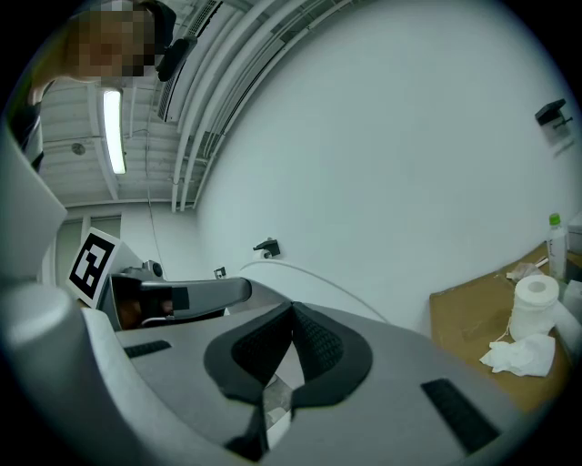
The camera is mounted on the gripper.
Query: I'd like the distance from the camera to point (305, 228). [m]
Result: Estimated at 0.733 metres.
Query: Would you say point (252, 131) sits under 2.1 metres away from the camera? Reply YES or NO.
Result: YES
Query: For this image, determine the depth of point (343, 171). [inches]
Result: Close to 22.1 inches.
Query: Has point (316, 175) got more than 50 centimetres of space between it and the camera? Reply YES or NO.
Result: YES
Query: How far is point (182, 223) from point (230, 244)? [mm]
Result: It comes to 1757 millimetres.
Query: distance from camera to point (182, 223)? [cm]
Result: It's roughly 225.8 centimetres from the lens.
